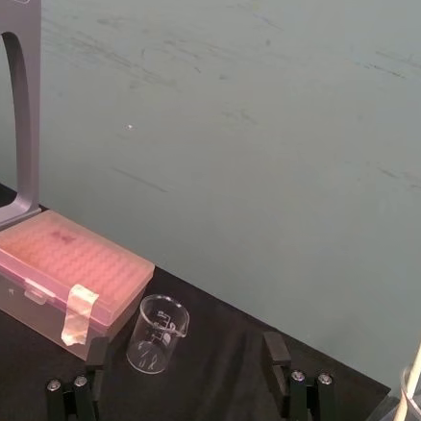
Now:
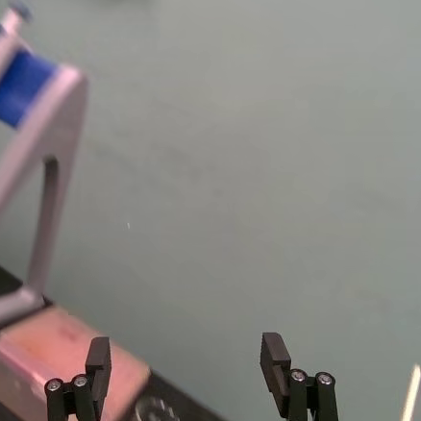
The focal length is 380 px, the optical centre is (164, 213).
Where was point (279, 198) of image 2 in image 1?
[293, 76]
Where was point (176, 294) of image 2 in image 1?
[187, 195]
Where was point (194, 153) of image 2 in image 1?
[193, 33]
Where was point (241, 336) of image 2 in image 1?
[258, 232]
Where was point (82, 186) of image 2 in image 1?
[74, 89]
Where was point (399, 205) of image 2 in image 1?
out of view
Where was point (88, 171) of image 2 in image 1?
[78, 71]
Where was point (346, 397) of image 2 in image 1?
[368, 282]
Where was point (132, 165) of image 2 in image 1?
[125, 58]
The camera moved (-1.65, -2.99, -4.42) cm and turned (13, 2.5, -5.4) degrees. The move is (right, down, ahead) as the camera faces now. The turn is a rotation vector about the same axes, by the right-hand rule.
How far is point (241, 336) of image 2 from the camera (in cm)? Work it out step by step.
Same point in image 1: (258, 232)
Lens distortion: small
Without the rotation = (258, 232) rotated by (-13, -2.5, 5.4) degrees = (238, 329)
Parallax in y = 329 − 336 = -7 px, too small to triangulate
Depth by eye ≈ 68.7 cm
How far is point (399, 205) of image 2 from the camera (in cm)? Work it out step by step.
Same point in image 1: out of view, so can't triangulate
Depth by eye ≈ 59.5 cm
